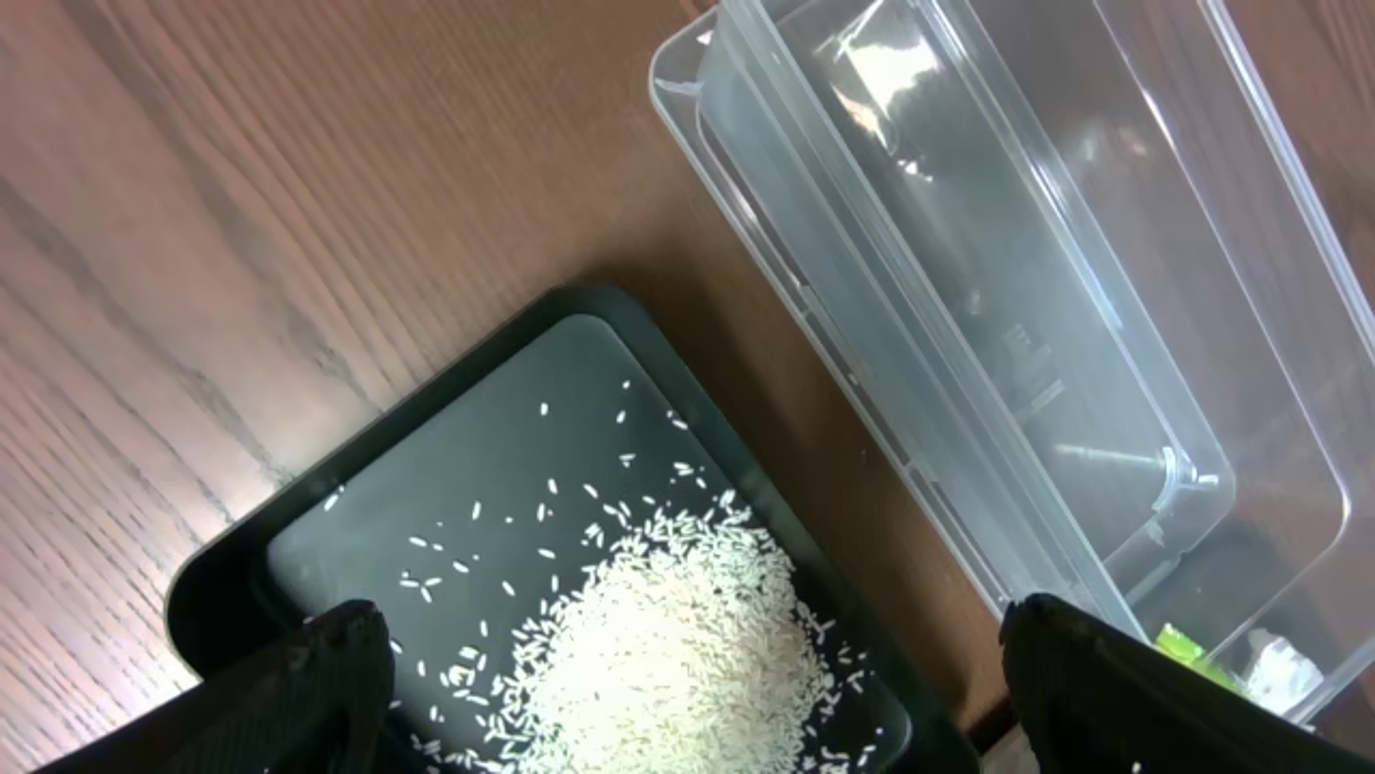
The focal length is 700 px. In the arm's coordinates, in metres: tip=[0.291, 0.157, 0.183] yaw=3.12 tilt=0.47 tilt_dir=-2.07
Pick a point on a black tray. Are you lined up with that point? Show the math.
Black tray: pixel (269, 577)
Where the gripper would land: (581, 454)
Gap right in the image ≈ -0.115 m
Gap up in the image ≈ -0.044 m
Image right, in the arm's axes = (cos(yaw), sin(yaw)) = (cos(3.12), sin(3.12)) = (-1.000, 0.022)
Image up, in the arm's axes = (-sin(yaw), cos(yaw)) = (-0.022, -1.000)
Move = gap right × image right + gap up × image up = -0.115 × (-1.000, 0.022) + (-0.044) × (-0.022, -1.000) = (0.116, 0.041) m
Target = tip + move = (0.291, 0.157) + (0.116, 0.041) = (0.407, 0.198) m
Distance to move = √(0.116² + 0.041²) = 0.123 m
Lined up (within 0.02 m)? 0.123 ≥ 0.02, so no
